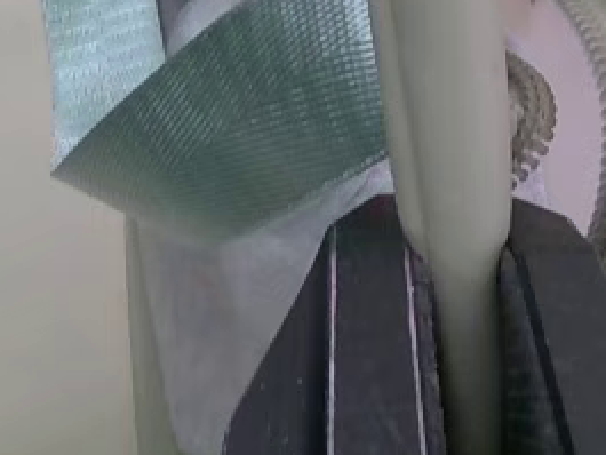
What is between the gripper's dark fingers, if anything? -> A pale, smooth, rod-like piece is between the gripper's fingers.
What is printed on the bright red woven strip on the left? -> The woven strip is a pale green, not bright red, and no printing can be seen on it.
Tell which is farther away: the spot at pixel <538, 357> or the spot at pixel <218, 195>. -> the spot at pixel <218, 195>
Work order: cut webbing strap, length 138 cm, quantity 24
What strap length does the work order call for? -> The work order calls for a strap length of 138 cm.
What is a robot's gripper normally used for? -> Grasping and moving objects
Estimate the real-world distance between the spot at <213, 83> and the spot at pixel <536, 90>. In millimeters, please. -> about 37 millimeters
Where along the depth axis is the spot at pixel <597, 97>, counting from the camera? In millimeters, please. -> about 92 millimeters
